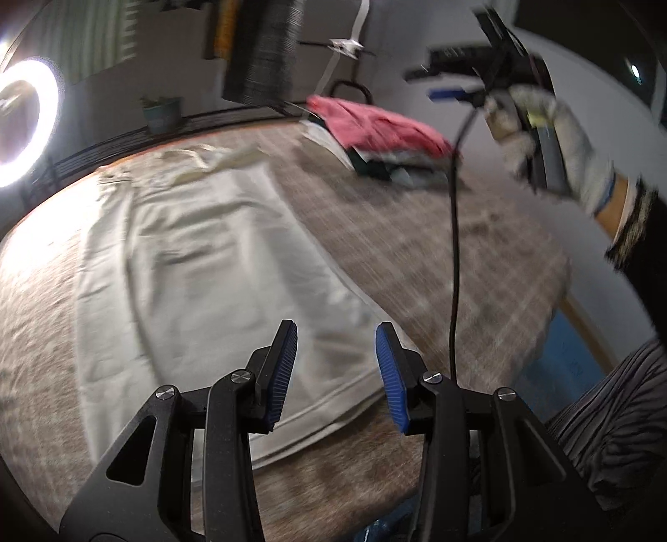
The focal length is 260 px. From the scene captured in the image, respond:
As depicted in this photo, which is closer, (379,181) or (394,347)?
(394,347)

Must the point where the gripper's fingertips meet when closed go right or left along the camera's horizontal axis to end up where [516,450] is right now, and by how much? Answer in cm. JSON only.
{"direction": "right", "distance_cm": 4.9}

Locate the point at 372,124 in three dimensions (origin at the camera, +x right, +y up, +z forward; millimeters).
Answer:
(70, 251, 400)

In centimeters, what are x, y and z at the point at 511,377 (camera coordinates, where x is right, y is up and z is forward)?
(18.5, -11.5, 20.1)

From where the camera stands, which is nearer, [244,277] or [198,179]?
[244,277]

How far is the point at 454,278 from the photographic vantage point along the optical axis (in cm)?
28.1

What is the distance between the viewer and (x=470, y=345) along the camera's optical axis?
22.4cm

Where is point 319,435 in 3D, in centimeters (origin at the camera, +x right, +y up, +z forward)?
(-0.9, -12.0, 15.5)

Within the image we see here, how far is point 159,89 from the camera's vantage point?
2.696ft

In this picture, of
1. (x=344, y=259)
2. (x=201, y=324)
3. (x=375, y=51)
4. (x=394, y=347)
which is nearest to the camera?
(x=394, y=347)

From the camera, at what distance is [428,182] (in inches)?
17.73

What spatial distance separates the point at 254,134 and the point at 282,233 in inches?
13.32

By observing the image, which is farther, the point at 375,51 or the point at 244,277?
the point at 375,51

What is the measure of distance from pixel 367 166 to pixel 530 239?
1.192ft

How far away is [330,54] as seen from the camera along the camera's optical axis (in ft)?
3.750

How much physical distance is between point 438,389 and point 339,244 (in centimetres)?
23.3

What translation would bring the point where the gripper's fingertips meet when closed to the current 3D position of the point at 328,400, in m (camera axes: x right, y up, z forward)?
(-0.003, -0.066, 0.044)

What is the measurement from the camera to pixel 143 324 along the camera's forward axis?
180 mm

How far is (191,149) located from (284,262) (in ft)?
1.138

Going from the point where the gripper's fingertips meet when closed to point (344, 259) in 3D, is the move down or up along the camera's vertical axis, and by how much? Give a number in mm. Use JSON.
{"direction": "up", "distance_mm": 42}

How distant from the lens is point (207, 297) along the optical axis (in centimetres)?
21.4

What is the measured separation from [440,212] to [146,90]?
4.505 ft

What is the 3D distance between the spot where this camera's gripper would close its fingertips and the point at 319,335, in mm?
87

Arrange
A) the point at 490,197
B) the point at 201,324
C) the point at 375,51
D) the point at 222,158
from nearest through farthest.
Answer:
the point at 201,324 < the point at 222,158 < the point at 490,197 < the point at 375,51

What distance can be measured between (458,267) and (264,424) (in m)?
0.297

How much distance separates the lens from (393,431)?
0.538 feet

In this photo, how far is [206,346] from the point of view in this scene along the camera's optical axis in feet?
0.605
